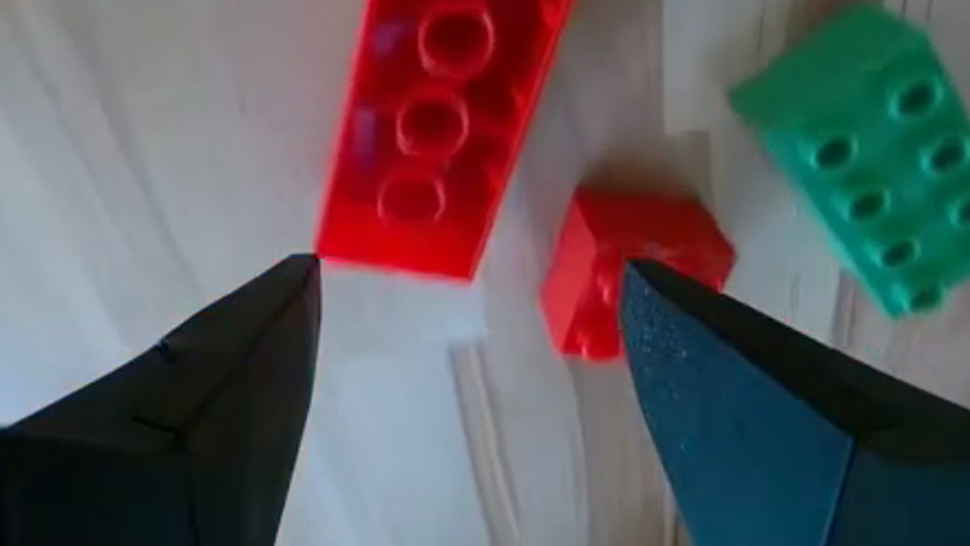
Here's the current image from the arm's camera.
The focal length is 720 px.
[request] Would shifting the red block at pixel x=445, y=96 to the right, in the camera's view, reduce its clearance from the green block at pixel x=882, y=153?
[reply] Yes.
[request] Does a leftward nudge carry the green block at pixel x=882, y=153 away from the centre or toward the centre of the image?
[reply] Toward the centre.
